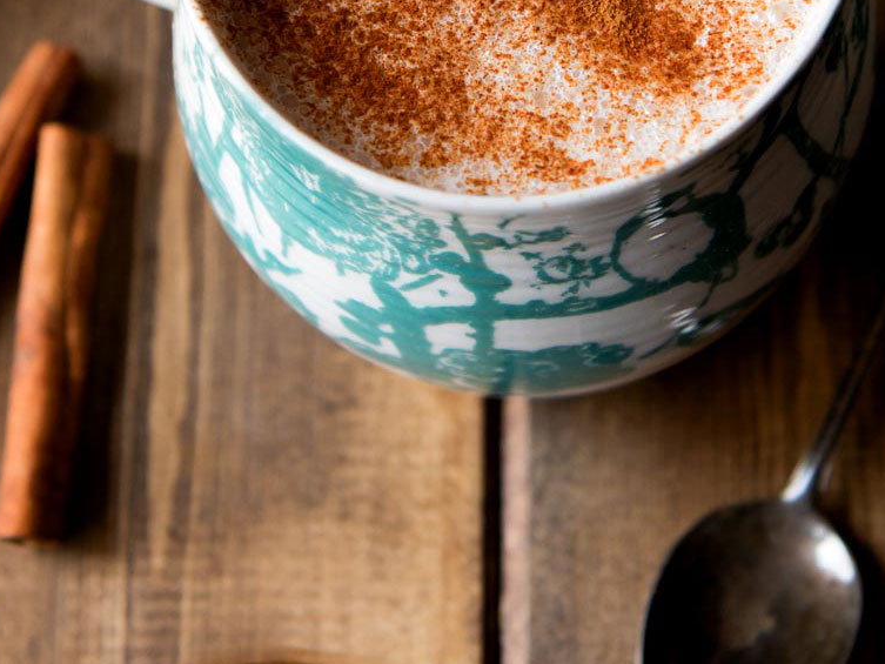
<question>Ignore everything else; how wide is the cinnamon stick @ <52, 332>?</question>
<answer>0.011 metres</answer>
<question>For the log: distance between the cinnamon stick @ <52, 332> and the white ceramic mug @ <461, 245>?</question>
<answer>0.106 metres</answer>
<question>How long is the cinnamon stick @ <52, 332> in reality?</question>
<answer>0.066 metres</answer>
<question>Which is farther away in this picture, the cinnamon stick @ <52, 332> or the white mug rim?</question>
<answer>the cinnamon stick</answer>
